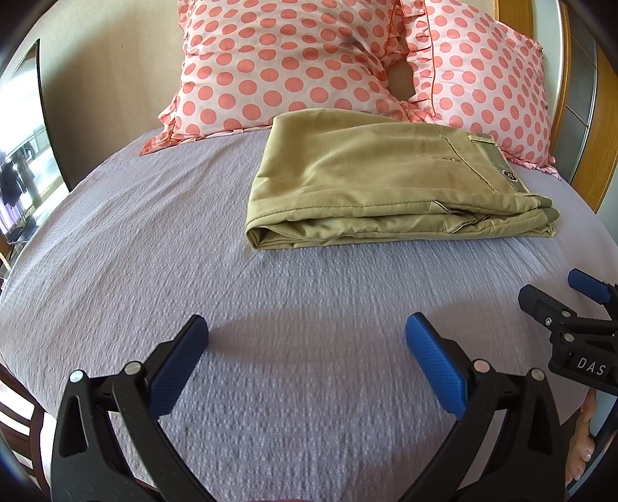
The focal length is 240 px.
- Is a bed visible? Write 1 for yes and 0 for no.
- 1
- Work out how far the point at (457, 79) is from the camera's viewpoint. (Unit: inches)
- Maybe 11.1 in.
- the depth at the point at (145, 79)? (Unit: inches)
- Close to 14.7 in.
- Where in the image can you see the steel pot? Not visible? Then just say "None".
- None
